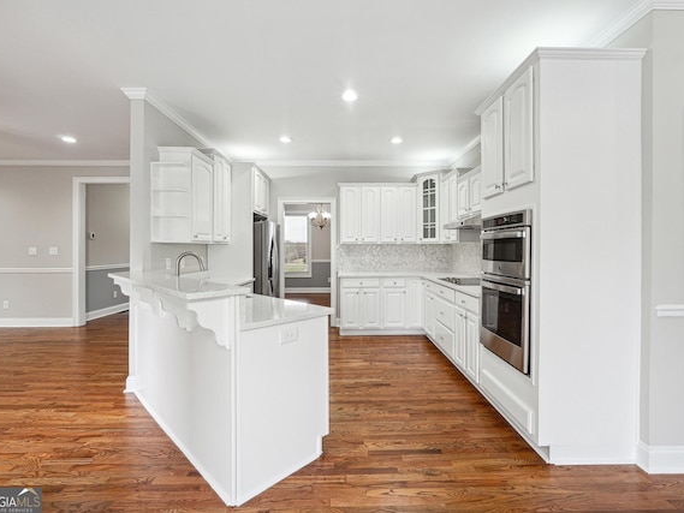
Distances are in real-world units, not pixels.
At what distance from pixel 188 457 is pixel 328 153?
424cm

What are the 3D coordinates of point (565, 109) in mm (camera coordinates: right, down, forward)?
(1279, -837, 2053)

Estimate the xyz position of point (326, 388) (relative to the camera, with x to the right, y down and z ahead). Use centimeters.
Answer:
(-9, 80, 222)

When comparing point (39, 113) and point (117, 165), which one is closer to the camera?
point (39, 113)

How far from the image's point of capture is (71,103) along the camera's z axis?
3.73m

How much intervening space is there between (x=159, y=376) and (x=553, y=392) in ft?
8.58

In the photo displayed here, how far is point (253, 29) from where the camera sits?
2390 millimetres

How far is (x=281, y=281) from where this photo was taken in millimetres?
5738

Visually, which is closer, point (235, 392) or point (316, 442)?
point (235, 392)

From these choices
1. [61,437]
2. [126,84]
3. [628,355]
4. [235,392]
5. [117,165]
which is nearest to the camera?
[235,392]

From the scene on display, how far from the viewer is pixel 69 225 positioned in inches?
239

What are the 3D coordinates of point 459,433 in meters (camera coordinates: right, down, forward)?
(0.81, 1.20, 2.46)

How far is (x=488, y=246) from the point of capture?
2.71 metres

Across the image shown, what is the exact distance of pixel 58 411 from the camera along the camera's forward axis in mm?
2890

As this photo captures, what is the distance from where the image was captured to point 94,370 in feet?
12.7

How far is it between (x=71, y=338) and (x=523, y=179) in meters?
6.03

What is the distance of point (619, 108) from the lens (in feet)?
6.74

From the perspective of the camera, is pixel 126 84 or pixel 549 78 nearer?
pixel 549 78

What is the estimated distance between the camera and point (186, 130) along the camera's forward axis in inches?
166

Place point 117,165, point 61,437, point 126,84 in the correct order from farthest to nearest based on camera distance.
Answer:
point 117,165, point 126,84, point 61,437

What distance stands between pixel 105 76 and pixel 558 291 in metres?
3.78

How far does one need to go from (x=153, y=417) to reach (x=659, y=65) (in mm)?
3993

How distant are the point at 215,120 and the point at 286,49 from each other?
5.81 ft
